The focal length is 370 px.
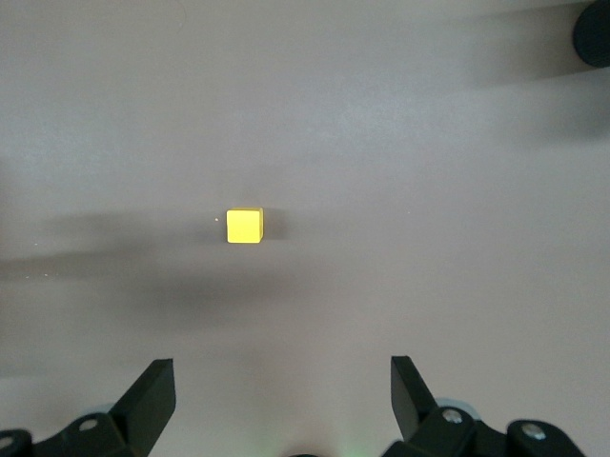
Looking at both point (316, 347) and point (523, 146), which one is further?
point (316, 347)

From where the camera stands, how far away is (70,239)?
2.013 ft

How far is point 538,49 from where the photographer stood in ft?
1.760

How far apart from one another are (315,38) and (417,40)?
15.0 cm

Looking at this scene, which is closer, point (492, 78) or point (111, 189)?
point (492, 78)

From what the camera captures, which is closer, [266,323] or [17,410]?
[266,323]

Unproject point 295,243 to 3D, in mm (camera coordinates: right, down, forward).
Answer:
(-19, 22, 603)

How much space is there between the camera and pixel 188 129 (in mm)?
575

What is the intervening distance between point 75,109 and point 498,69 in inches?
25.64

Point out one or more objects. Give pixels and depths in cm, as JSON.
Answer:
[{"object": "yellow block", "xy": [245, 226], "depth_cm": 55.0}]

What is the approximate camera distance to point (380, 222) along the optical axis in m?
0.592

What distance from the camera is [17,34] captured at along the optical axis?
1.823 ft

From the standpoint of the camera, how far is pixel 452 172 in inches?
22.59

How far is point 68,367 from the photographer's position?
659mm

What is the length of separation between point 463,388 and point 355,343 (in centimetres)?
20.9

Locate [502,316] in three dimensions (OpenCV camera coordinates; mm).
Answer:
(328, 146, 615)

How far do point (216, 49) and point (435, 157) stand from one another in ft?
1.215

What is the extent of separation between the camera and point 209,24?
54.5cm
